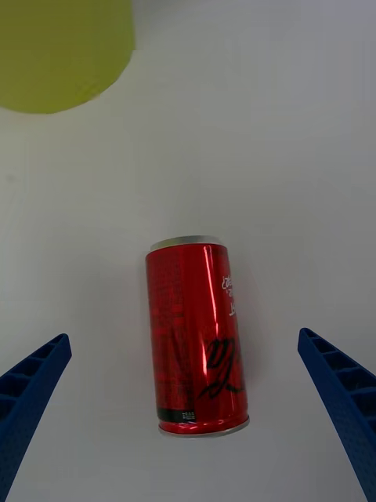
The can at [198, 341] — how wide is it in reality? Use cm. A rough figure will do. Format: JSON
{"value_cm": 5}
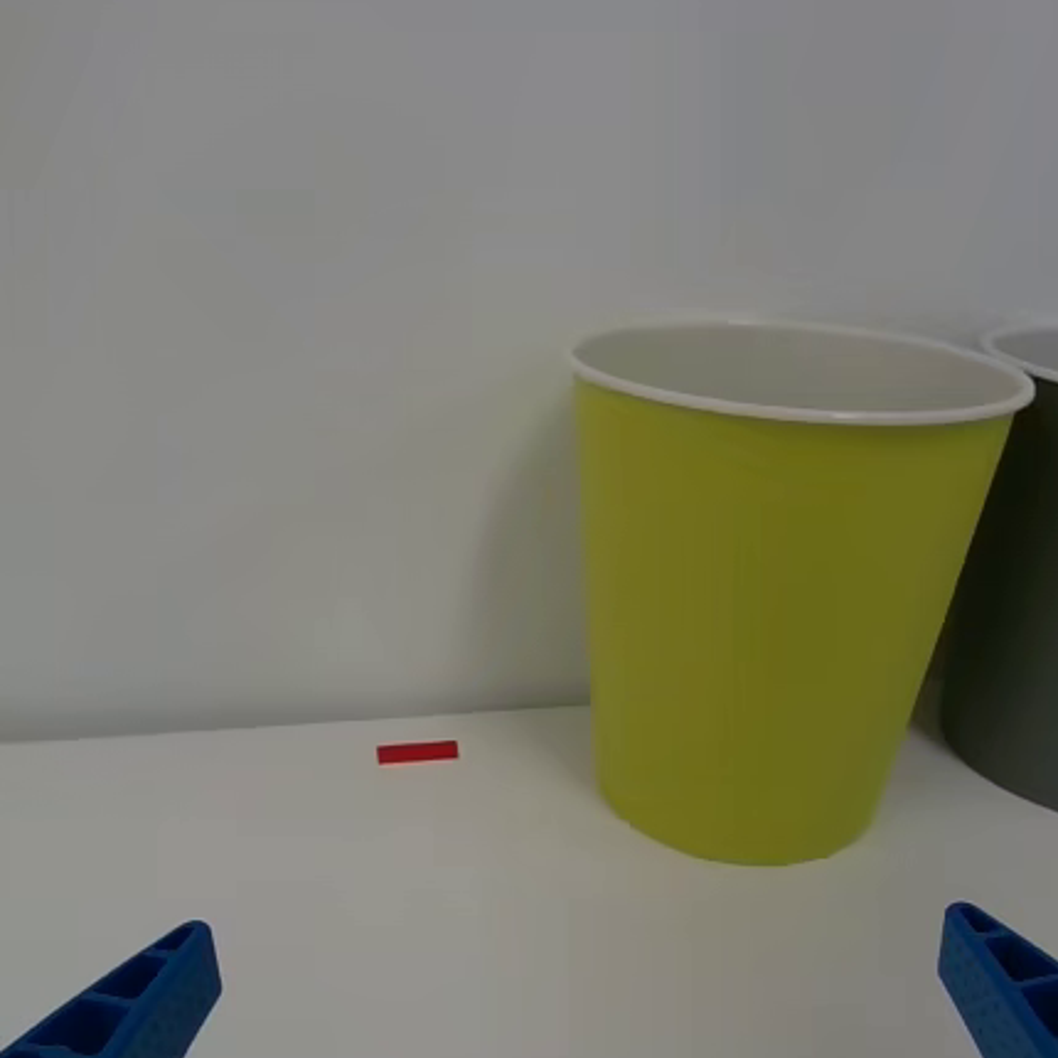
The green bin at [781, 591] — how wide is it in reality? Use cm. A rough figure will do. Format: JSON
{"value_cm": 17}
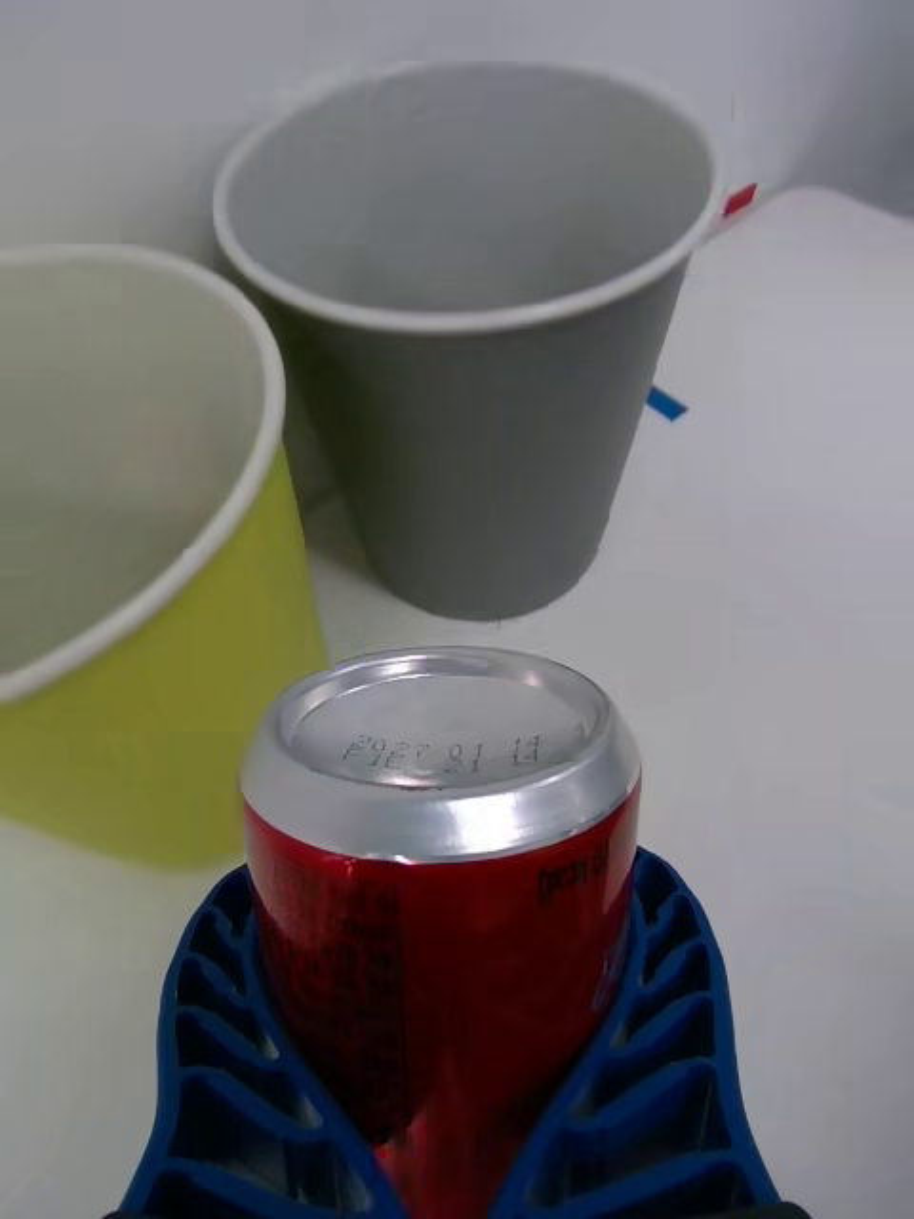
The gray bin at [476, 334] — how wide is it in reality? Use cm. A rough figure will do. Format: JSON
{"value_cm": 19}
